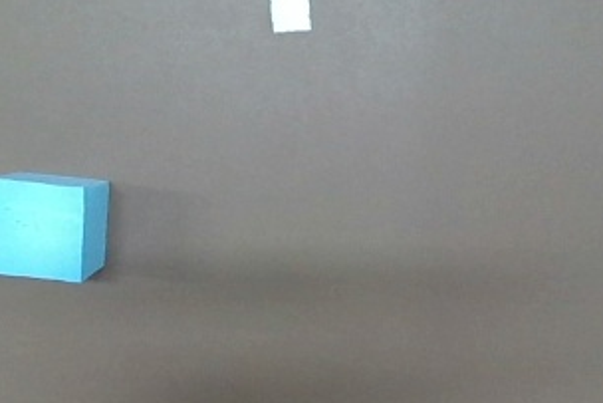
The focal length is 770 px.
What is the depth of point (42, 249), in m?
0.48
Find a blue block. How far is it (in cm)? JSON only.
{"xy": [48, 219], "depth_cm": 47.4}
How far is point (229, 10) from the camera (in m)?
0.49
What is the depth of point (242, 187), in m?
0.52
